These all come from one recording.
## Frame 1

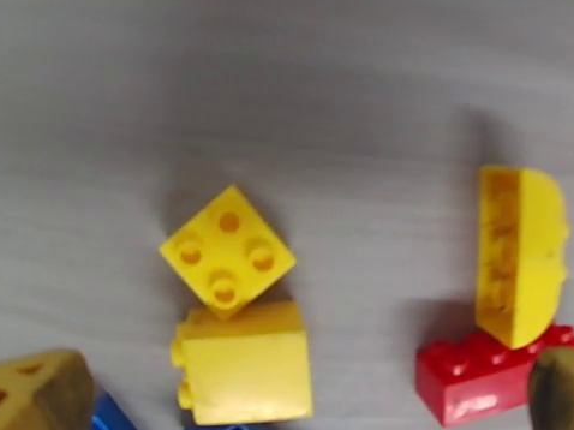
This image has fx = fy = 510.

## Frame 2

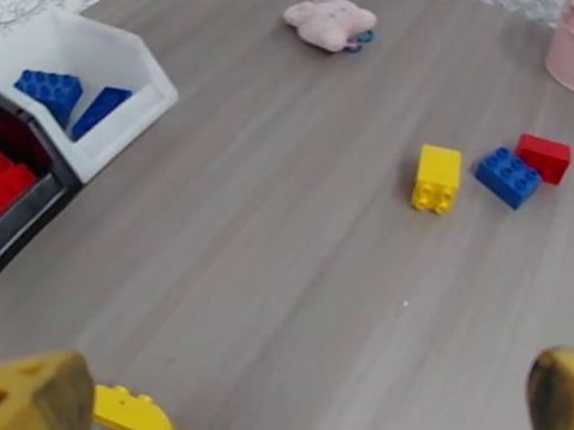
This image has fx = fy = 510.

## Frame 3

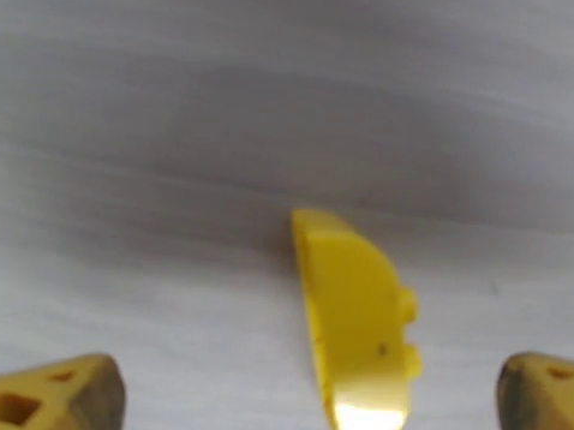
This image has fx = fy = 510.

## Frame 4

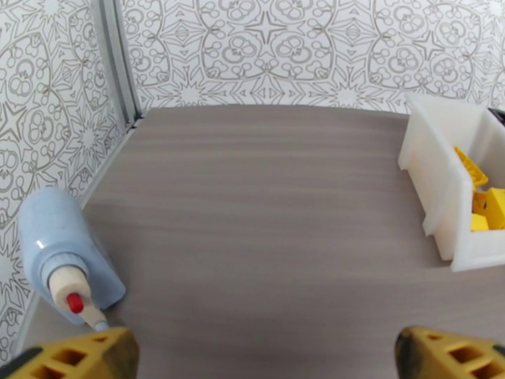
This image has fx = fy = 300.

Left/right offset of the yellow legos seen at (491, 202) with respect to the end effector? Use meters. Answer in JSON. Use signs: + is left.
{"left_m": -0.21}
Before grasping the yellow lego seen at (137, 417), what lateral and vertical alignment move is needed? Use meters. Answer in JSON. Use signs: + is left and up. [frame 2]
{"left_m": 0.09, "up_m": -0.16}
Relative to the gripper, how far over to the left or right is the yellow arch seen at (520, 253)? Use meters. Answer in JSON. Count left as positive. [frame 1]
{"left_m": -0.07}
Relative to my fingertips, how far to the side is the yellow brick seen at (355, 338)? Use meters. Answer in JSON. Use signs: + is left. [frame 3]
{"left_m": -0.01}
